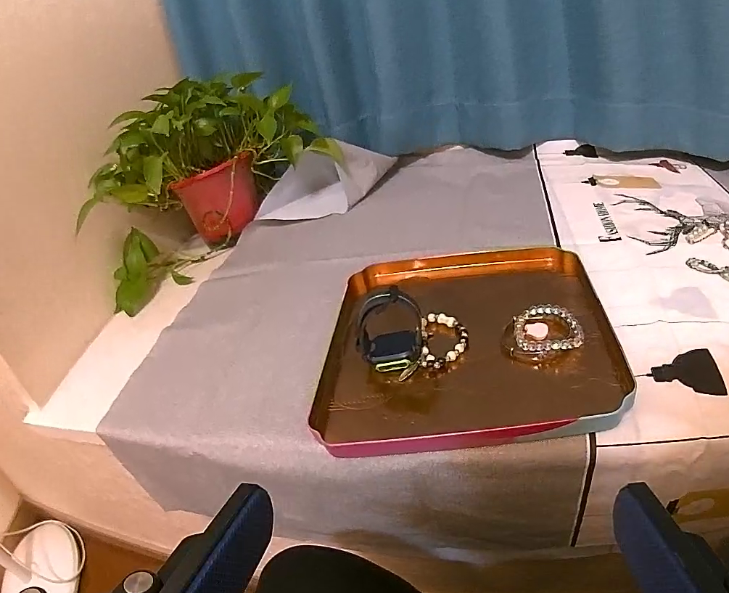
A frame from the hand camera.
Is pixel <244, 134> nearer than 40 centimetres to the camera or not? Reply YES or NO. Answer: NO
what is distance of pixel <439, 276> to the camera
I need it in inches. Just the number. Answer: 19.6
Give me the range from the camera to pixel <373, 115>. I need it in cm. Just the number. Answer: 81.3
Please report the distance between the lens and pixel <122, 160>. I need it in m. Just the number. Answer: 0.599
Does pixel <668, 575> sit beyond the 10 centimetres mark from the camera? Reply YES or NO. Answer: NO
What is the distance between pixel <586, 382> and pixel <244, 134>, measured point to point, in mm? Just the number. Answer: 663
